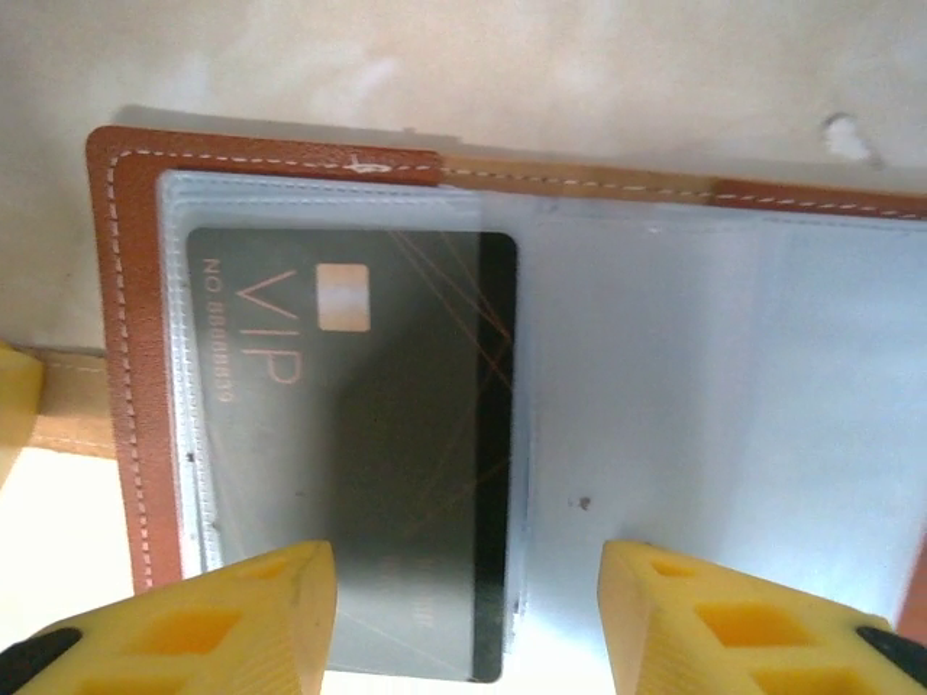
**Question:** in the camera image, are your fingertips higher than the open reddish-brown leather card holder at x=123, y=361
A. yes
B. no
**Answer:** B

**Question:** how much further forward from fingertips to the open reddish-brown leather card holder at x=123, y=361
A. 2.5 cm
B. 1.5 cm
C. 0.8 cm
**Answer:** A

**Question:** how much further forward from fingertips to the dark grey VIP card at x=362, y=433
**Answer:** 1.5 cm

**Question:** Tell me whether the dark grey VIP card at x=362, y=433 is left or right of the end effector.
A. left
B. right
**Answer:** A

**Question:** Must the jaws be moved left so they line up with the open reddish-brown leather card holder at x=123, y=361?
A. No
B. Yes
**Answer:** B

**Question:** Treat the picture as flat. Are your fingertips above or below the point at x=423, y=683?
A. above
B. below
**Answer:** A

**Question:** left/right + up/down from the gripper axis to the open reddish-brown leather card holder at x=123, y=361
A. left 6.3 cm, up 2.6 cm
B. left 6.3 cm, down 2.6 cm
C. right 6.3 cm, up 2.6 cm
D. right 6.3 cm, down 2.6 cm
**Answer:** A

